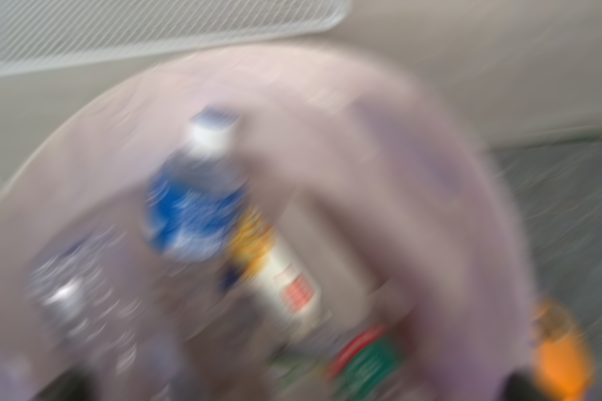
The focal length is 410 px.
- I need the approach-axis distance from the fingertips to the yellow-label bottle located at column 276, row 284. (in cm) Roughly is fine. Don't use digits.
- Sixteen centimetres
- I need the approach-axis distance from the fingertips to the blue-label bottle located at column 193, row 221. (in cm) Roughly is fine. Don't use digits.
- Seventeen centimetres
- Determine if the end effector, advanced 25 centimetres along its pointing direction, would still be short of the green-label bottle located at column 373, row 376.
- No
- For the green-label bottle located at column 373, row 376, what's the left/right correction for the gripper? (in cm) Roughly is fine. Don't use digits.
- Five centimetres right
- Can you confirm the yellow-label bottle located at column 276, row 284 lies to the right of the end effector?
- No
